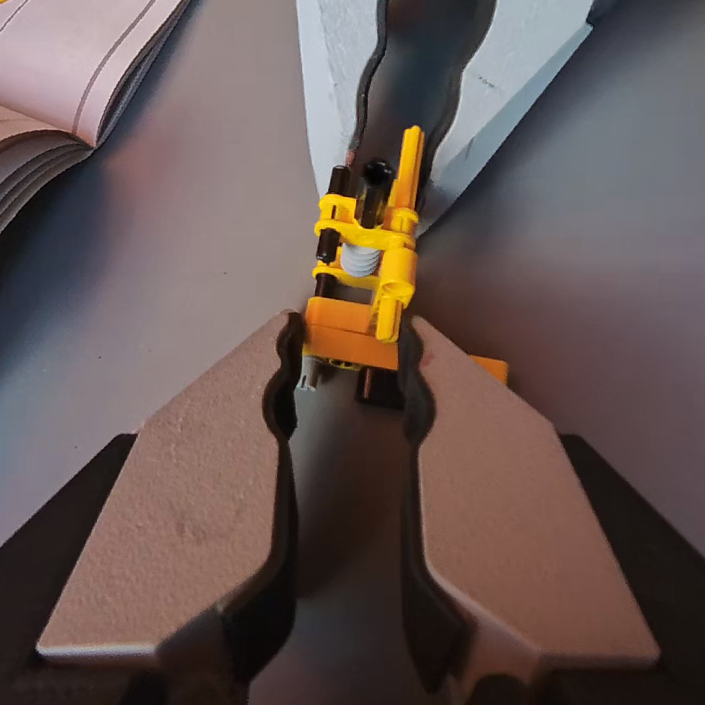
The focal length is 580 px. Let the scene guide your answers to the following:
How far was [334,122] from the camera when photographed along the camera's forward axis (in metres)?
0.144

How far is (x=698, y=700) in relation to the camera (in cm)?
5.8

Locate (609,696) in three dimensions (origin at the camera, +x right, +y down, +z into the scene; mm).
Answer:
(27, 36, 58)

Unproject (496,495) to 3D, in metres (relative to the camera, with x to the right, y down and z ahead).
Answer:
(0.021, 0.021, 0.082)

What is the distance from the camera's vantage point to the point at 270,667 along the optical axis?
13.1 cm

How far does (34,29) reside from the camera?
0.167 metres

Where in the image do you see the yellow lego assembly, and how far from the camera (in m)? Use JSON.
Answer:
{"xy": [365, 260], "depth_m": 0.139}

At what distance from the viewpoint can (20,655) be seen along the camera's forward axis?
6.2 centimetres

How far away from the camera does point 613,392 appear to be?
0.161 meters

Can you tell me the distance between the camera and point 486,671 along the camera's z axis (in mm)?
66

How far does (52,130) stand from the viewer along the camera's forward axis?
0.143 meters
